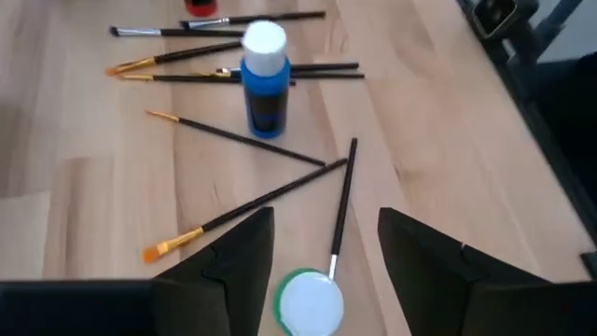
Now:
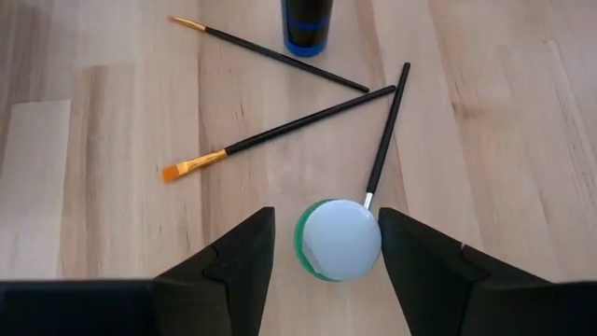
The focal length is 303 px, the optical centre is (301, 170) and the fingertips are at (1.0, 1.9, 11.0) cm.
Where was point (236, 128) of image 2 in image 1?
[211, 206]
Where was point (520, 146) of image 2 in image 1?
[454, 200]
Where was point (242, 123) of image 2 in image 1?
[216, 201]
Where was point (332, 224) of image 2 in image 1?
[304, 295]
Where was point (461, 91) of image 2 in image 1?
[401, 157]
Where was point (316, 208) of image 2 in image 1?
[289, 281]
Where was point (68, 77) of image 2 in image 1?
[48, 170]
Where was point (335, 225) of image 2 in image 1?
[307, 296]
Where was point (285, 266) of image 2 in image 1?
[265, 332]
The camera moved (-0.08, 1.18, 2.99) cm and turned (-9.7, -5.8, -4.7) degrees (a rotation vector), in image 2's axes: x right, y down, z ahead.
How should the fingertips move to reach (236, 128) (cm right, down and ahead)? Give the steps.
Match in image 1: (211, 206)
Lens distortion: small
Without the rotation = (211, 206) rotated by (9.7, 5.8, 4.7) degrees = (243, 148)
Shift in y = 148 - 128 = 20 px
Pixels from centre = 148 - 170 = -22 px
Depth = (focal length * move down - pixels from centre * move ahead) / shift = (303 * 1.18 - (-22) * 2.99) / 20 = (357.54 - (-65.78)) / 20 = 423.32 / 20 = 21.2 cm
Right of the camera = (x - centre x) * depth / focal length = (236 - 301) * 21.2 / 303 = -4.5 cm
Down from the camera = (y - centre y) * depth / focal length = (128 - 170) * 21.2 / 303 = -2.9 cm
From the fingertips = (right, down, depth) - fingertips = (-4.5, -2.9, 21.2) - (1.0, 1.9, 11.0) = (-5.5, -4.8, 10.2) cm
Between the fingers? no
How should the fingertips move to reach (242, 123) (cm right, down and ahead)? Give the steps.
Match in image 1: (216, 201)
Lens distortion: small
Without the rotation = (216, 201) rotated by (9.7, 5.8, 4.7) degrees = (248, 144)
Shift in y = 144 - 123 = 21 px
Pixels from centre = 144 - 170 = -26 px
Depth = (focal length * move down - pixels from centre * move ahead) / shift = (303 * 1.18 - (-26) * 2.99) / 21 = (357.54 - (-77.74)) / 21 = 435.28 / 21 = 20.7 cm
Right of the camera = (x - centre x) * depth / focal length = (242 - 301) * 20.7 / 303 = -4.0 cm
Down from the camera = (y - centre y) * depth / focal length = (123 - 170) * 20.7 / 303 = -3.2 cm
From the fingertips = (right, down, depth) - fingertips = (-4.0, -3.2, 20.7) - (1.0, 1.9, 11.0) = (-5.0, -5.1, 9.7) cm
Between the fingers? no
